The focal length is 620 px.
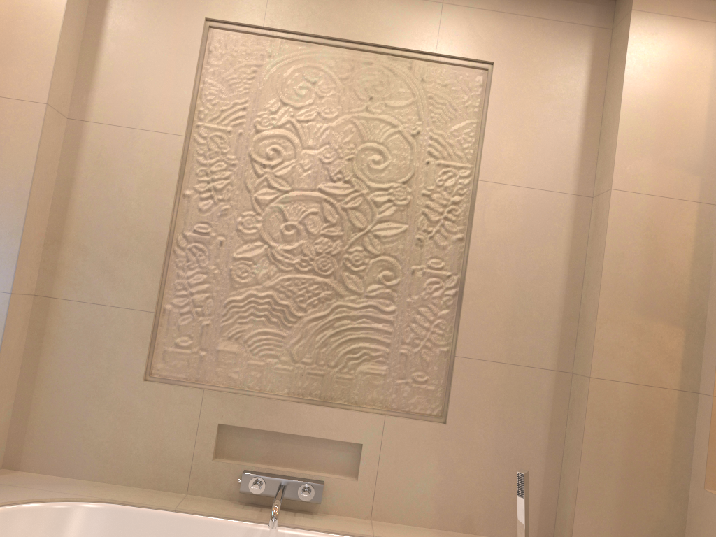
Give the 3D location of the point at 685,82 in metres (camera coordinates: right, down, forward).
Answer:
(1.13, -0.64, 2.14)

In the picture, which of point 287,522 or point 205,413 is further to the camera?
point 205,413

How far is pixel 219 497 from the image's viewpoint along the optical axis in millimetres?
2135

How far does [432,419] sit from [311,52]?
141cm

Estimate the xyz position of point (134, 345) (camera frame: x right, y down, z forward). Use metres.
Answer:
(-0.78, 0.27, 2.17)

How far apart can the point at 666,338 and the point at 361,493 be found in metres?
1.16

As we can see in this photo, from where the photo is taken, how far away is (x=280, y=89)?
228cm

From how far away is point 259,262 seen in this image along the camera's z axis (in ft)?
7.32

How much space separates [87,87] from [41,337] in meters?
0.90

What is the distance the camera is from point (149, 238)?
220 centimetres

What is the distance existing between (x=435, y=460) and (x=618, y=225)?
3.35 ft

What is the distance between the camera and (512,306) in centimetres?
222

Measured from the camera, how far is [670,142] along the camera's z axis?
2125 millimetres

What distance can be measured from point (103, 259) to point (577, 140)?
5.78 ft

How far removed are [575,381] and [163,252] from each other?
1.52 metres

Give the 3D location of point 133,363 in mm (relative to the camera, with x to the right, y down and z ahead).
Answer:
(-781, 333, 2161)

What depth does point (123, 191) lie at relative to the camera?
221cm

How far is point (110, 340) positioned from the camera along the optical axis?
216 cm

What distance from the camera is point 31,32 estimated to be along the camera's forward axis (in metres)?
2.09

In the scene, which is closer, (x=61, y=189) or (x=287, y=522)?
(x=287, y=522)

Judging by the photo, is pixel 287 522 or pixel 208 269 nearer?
pixel 287 522
